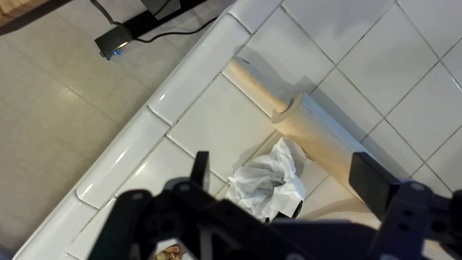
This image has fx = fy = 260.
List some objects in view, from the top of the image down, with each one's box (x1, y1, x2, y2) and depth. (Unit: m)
1. wooden rolling pin: [224, 58, 367, 196], 0.312 m
2. crumpled white paper towel: [226, 137, 311, 221], 0.321 m

